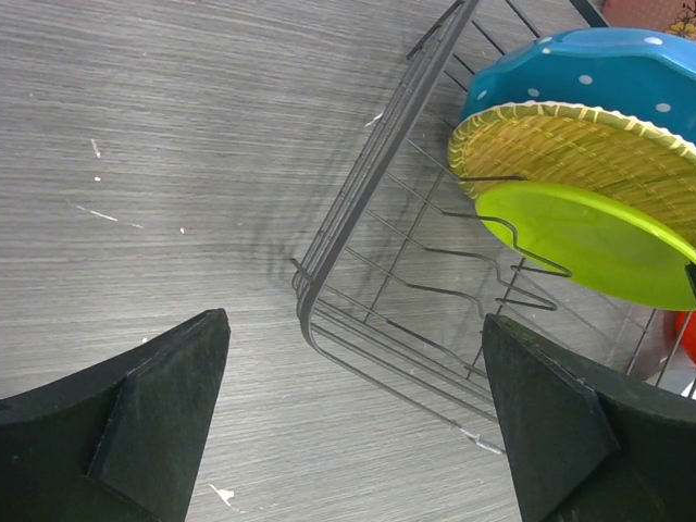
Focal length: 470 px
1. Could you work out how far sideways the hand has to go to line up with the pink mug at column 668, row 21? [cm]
25.2 to the right
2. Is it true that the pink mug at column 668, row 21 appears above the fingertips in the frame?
yes
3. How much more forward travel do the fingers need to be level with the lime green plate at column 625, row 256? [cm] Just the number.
11.0
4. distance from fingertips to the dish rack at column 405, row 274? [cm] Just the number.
22.7
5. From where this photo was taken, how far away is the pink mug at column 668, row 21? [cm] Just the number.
37.7
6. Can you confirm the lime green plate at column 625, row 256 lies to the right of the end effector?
yes
